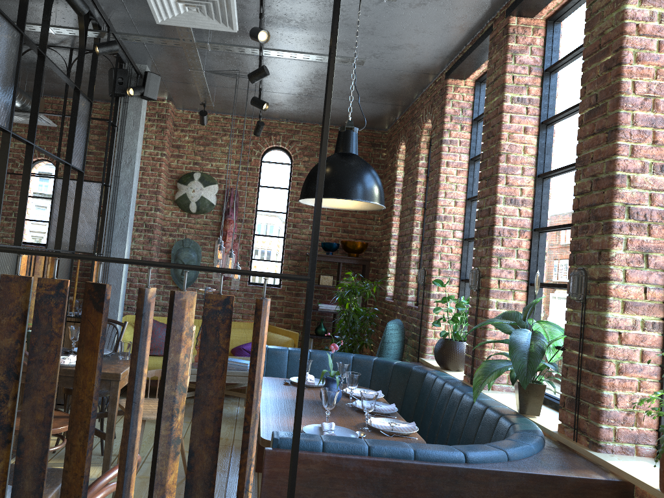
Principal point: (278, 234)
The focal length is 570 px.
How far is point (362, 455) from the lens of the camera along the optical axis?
2.09m

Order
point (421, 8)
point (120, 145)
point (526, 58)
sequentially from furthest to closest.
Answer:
point (120, 145) → point (421, 8) → point (526, 58)

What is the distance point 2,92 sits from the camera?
3225mm

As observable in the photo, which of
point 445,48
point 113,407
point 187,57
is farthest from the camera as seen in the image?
point 187,57

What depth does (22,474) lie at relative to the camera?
43.7 inches

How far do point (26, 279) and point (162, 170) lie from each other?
5736mm

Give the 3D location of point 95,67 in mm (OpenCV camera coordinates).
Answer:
(-1529, -1400, 4785)

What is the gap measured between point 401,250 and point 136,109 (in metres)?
3.02

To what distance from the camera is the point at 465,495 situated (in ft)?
6.79

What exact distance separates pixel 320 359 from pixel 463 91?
2570mm

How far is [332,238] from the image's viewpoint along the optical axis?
7.12m

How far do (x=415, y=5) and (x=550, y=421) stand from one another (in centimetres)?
275

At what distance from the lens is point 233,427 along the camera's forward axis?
509cm

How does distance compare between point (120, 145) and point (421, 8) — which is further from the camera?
point (120, 145)

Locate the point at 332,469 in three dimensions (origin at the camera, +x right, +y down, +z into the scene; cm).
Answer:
(20, 85, 206)

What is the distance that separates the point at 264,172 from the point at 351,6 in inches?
135

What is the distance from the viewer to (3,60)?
320cm

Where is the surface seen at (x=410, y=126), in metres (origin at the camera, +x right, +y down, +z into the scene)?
(1.40, -1.14, 6.01)

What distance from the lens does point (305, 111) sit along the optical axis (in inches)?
266

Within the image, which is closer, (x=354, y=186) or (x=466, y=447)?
(x=466, y=447)

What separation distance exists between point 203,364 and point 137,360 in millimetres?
128

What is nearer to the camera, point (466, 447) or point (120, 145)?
point (466, 447)

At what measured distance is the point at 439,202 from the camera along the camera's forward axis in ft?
15.8
